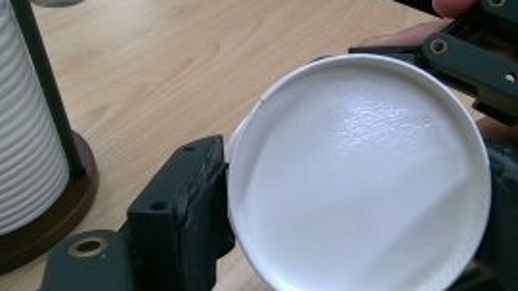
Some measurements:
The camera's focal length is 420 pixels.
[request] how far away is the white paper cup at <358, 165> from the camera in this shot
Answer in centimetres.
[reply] 9.1 cm
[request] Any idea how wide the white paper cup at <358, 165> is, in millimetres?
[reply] 55 mm
